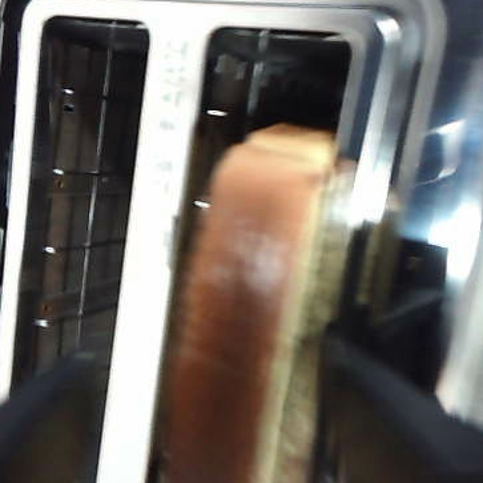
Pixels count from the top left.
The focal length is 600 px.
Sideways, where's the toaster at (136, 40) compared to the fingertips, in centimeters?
Best guess: 2.2 cm left.
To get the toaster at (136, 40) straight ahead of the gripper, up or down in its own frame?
Go up.
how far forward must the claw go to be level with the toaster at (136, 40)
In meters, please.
0.066 m.
